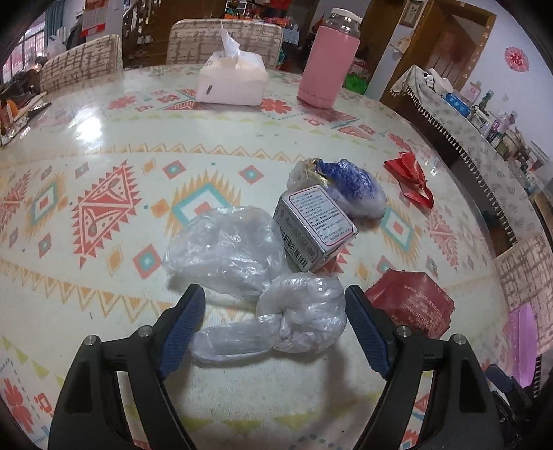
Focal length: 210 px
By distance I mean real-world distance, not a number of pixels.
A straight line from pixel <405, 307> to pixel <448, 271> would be thirteen centimetres long.
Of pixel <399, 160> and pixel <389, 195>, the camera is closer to pixel <389, 195>.
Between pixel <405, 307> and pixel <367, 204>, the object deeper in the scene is pixel <367, 204>.
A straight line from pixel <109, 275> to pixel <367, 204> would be twenty-one centimetres long.
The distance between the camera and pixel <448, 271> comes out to eighteen centimetres.
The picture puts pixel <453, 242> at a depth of twenty-one centimetres.
